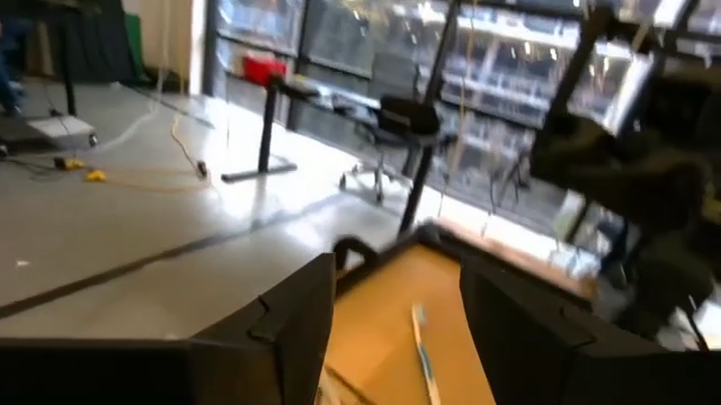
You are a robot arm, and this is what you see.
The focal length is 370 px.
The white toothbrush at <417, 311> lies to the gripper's right.
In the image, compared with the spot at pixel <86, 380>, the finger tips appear higher.
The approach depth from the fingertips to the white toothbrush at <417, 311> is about 32.1 centimeters.
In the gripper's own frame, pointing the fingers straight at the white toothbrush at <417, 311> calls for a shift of 6.1 centimeters to the right and 24.8 centimeters down.
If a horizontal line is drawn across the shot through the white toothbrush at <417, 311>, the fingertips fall above it.
